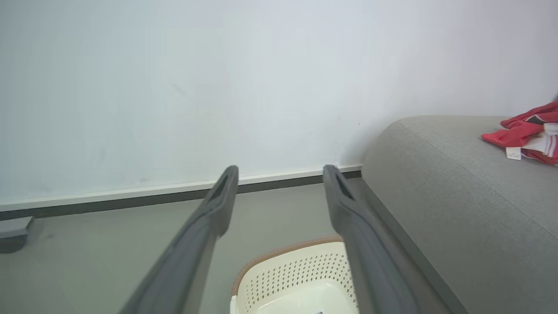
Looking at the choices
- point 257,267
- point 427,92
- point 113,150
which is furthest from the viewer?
point 427,92

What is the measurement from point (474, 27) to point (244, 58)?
737 millimetres

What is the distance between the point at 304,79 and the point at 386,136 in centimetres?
29.0

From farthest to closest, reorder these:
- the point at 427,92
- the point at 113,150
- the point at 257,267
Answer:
the point at 427,92 > the point at 113,150 > the point at 257,267

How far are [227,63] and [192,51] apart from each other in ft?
0.255

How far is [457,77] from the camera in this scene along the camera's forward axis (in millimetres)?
734

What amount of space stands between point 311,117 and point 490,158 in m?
0.430

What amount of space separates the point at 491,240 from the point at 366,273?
0.485 meters

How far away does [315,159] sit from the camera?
75.2 cm

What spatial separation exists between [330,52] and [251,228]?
20.81 inches

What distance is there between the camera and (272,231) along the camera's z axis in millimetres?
617

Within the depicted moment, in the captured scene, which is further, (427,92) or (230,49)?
(427,92)

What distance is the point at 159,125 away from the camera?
520 mm

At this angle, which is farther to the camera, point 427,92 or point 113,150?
point 427,92

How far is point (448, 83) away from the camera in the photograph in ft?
2.433

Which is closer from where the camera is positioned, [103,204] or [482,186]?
[482,186]

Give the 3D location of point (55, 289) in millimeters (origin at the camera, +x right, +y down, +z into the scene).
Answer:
(-475, 293, 421)

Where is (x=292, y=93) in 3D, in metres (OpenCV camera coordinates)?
(0.041, -0.159, 0.583)

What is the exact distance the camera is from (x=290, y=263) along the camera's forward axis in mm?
443

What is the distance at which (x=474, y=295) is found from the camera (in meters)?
0.389

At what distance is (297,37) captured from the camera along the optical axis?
506 mm

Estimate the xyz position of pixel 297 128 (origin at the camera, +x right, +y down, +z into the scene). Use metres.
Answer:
(0.060, -0.071, 0.653)

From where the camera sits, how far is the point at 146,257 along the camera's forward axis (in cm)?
50.7
